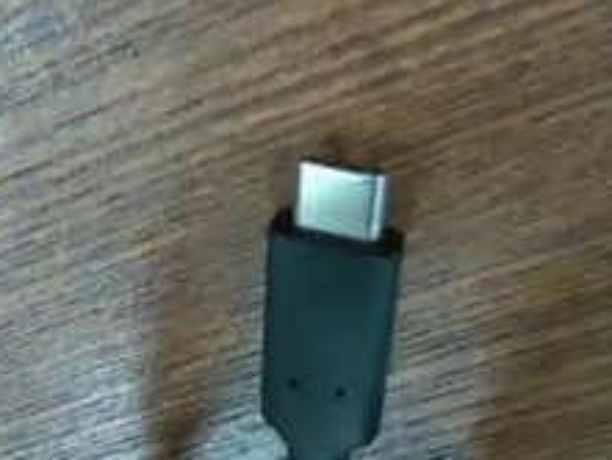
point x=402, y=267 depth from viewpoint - 9 cm
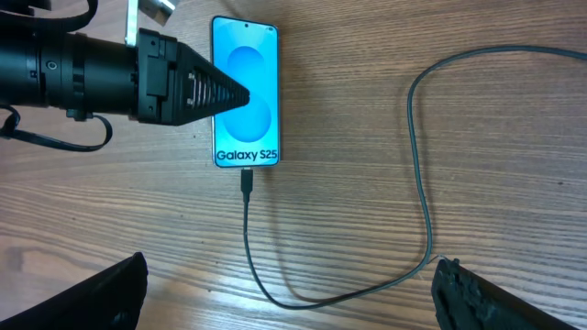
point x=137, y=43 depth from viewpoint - 22 cm
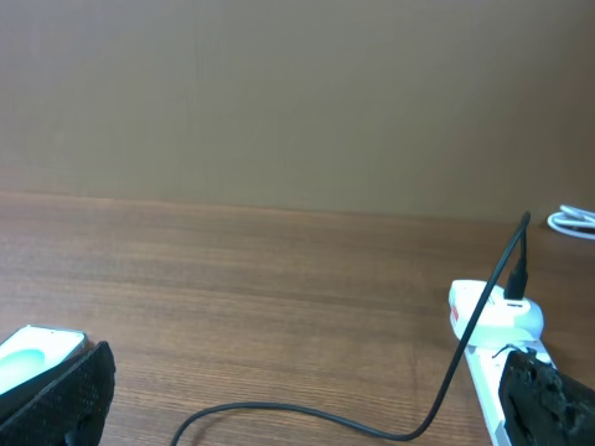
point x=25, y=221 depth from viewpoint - 59 cm
